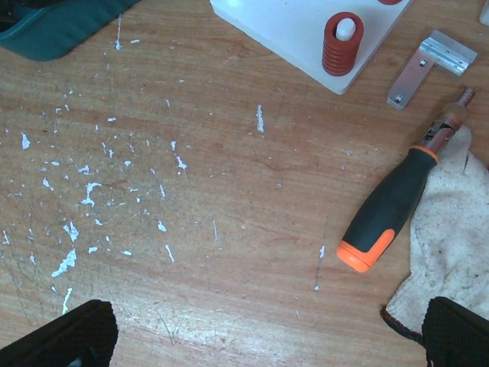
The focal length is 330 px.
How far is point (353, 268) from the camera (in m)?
0.305
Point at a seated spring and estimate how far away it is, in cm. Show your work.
Location: (343, 41)
Edge pixels: (323, 42), (359, 45)
Span in the image = sqrt((359 - 323)^2 + (45 - 42)^2) = 36 px
Physical span ≈ 2.8 cm
Distance = focal length * physical span / span in the image = 330 * 2.8 / 36 = 25.7 cm
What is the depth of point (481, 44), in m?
0.301
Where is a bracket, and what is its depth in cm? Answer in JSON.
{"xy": [429, 67], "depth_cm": 29.7}
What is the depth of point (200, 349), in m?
0.317
